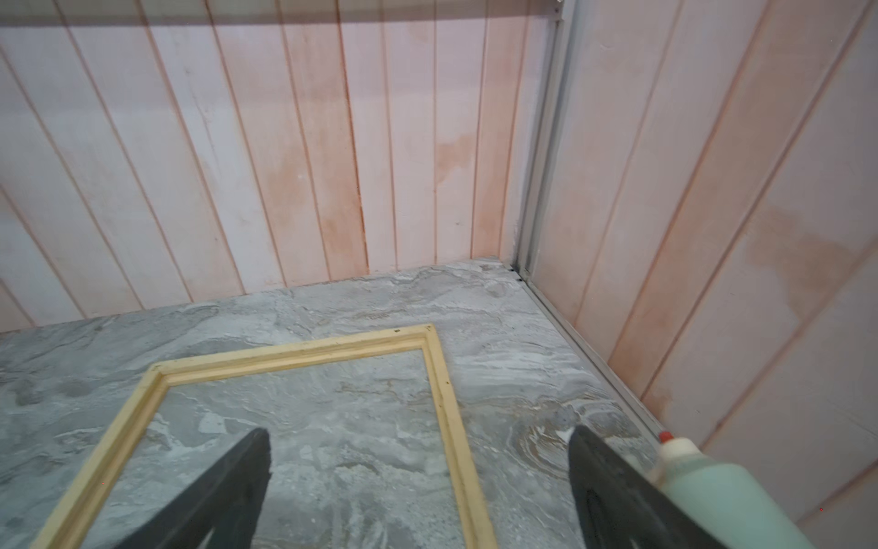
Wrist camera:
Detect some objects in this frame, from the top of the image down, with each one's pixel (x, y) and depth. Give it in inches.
- pale green bottle: [725, 499], 6.9 in
- light wooden frame: [68, 524], 9.3 in

